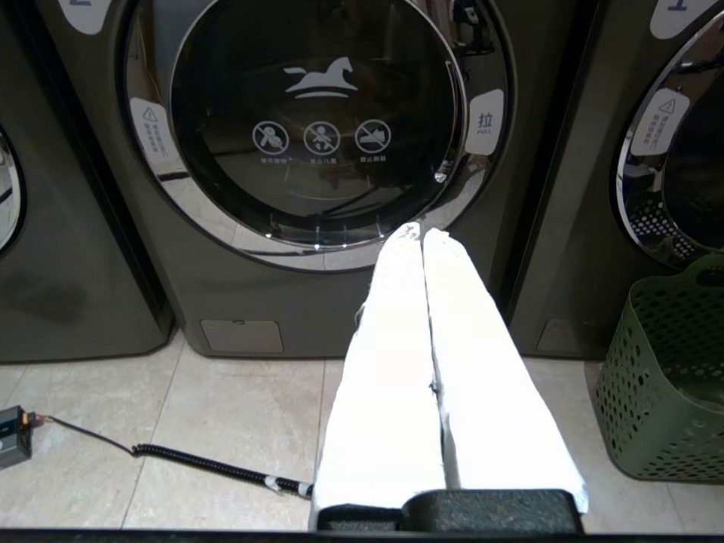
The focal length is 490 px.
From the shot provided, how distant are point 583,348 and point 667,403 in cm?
33.6

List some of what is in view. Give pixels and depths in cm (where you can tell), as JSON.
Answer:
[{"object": "basket", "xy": [723, 392], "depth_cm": 100.5}, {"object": "coiled black cable", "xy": [210, 463]}]

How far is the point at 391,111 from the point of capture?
0.696 meters

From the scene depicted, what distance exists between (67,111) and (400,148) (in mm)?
487

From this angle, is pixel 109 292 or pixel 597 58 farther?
pixel 109 292

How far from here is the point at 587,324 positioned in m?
0.994

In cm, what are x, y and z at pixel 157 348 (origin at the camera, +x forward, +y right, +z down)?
(112.8, -45.7, 17.1)

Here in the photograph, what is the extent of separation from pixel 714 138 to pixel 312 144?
57.4 cm

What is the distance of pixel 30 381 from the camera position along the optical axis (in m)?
1.079

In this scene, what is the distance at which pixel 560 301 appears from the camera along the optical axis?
37.38 inches

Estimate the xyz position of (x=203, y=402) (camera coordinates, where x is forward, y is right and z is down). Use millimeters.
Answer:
(1035, -327, 270)

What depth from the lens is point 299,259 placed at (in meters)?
0.867

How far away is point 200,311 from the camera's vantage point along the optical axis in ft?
3.225

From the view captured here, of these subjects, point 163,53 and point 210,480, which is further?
point 210,480

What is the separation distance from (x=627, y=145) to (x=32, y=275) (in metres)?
1.016

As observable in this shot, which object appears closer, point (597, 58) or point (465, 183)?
point (597, 58)

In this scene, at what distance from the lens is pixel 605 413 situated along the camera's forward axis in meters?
0.939

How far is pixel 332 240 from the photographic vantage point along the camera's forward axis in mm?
847
